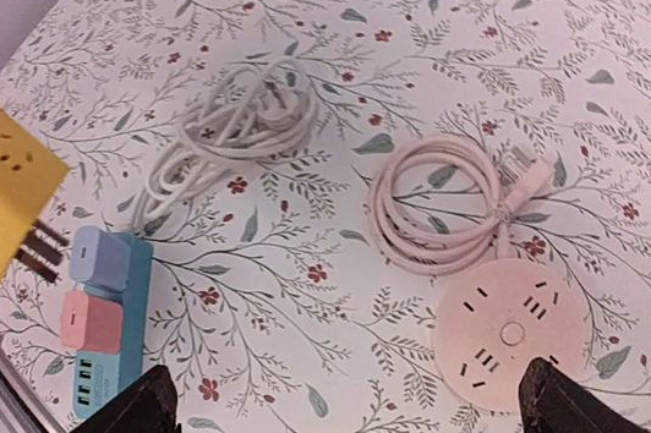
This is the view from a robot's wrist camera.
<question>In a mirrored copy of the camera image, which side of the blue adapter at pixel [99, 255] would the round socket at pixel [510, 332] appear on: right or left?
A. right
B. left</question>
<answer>B</answer>
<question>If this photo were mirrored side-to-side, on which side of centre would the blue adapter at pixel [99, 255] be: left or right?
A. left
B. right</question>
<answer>B</answer>
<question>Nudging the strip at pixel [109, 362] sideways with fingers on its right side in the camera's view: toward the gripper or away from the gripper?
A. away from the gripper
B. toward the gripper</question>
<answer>A</answer>
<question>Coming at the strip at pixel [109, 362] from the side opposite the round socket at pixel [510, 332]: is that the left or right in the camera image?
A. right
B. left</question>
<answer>B</answer>
